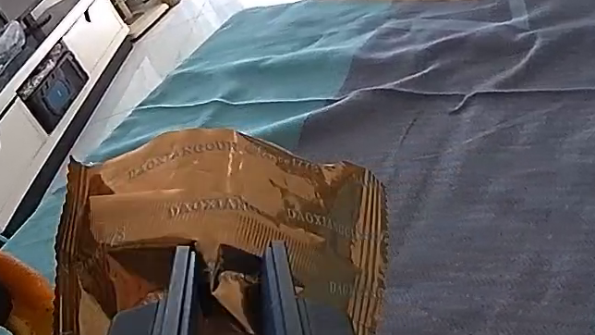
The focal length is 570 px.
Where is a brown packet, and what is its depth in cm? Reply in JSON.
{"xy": [208, 188], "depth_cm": 13.8}
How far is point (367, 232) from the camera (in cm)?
15.1
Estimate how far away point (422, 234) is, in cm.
22.1
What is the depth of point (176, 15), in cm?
324.7
